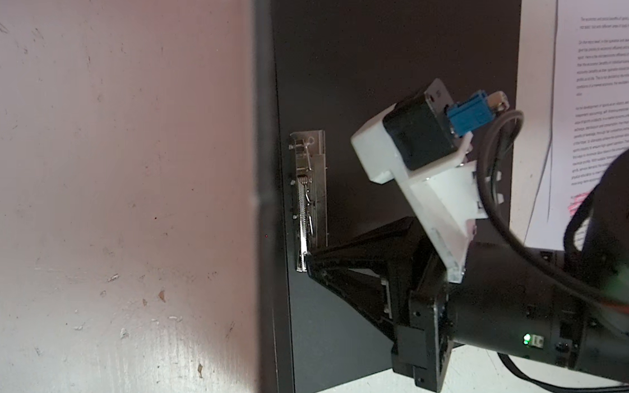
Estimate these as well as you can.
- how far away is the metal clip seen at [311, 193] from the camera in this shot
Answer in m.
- The camera is 0.292m from the metal clip seen at [311, 193].
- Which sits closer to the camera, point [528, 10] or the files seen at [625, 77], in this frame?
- Point [528, 10], by the look of it.
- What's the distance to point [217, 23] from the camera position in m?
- It's roughly 0.248m from the lens.
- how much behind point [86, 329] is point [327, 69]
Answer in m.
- Looks like 0.066m.
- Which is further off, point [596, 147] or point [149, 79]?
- Point [596, 147] is farther.
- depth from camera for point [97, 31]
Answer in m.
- Around 0.213m.
